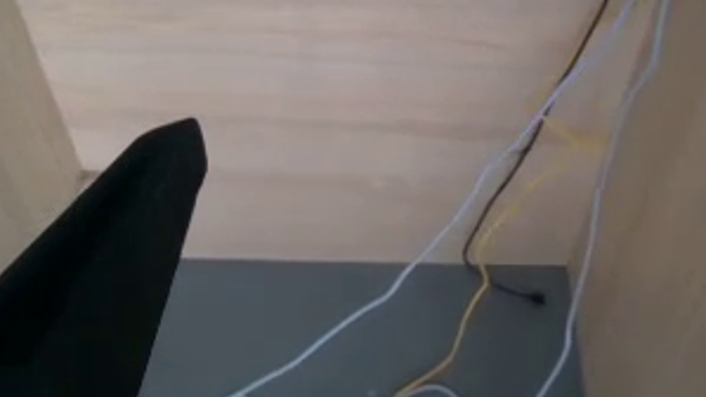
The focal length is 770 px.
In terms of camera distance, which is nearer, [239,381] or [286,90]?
[286,90]

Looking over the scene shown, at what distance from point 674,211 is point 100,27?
681mm

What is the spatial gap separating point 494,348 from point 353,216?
28.8 centimetres

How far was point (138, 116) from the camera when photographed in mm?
1065

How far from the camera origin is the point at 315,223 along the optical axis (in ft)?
3.951

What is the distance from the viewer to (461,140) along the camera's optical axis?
3.450 feet

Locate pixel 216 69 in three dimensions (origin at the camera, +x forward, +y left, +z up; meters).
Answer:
(0.992, 0.163, 0.156)

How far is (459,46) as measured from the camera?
0.936 m

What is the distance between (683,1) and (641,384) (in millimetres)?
438

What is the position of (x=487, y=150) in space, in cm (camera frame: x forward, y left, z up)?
(106.4, -18.6, 6.4)

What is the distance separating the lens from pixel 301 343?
119.1 cm

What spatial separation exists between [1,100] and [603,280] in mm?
763

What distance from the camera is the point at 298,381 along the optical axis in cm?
115.7

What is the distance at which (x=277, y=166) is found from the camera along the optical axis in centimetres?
111.7

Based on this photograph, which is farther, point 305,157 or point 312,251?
point 312,251

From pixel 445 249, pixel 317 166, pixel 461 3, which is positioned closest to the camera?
pixel 461 3

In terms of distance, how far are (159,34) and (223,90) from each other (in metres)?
0.105

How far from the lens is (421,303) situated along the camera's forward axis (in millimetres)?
1216

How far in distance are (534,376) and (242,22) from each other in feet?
2.110

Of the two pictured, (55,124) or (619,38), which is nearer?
(619,38)

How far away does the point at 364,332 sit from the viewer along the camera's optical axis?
1195 millimetres

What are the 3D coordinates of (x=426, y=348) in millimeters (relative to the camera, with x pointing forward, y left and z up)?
(1173, -112, -224)

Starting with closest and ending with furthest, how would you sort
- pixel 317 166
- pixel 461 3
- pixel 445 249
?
pixel 461 3
pixel 317 166
pixel 445 249
